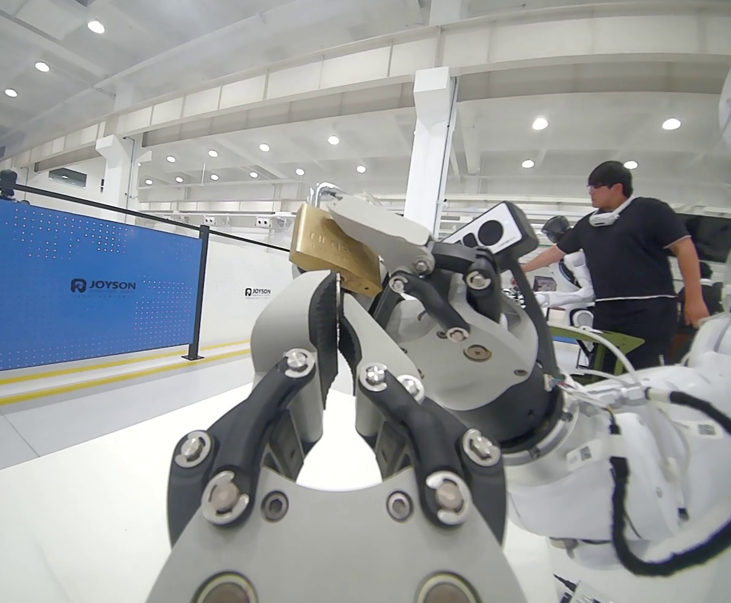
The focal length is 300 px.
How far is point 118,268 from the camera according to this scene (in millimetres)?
1837

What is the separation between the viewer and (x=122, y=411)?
1453 millimetres

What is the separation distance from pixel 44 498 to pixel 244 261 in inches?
111.58

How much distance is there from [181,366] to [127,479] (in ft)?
7.289

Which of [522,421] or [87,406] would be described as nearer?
[522,421]

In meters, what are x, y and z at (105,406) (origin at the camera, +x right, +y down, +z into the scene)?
(-1.416, 0.575, 1.458)

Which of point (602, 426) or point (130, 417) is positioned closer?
point (602, 426)

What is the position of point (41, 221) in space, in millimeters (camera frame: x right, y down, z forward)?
(-1808, -446, 1414)

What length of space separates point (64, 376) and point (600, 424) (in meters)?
2.512

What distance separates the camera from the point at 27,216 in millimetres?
1353

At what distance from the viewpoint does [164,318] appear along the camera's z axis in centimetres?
219.1

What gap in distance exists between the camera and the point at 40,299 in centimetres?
146.3

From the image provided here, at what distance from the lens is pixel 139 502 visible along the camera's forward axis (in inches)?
11.87

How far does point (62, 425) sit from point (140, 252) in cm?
121.4

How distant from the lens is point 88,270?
167.0 centimetres

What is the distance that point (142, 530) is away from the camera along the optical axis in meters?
0.268

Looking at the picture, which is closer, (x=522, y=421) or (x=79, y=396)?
(x=522, y=421)

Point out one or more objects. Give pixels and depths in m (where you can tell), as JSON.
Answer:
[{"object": "brass padlock", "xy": [335, 251], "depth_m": 0.125}, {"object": "thin metal key", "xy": [340, 288]}]
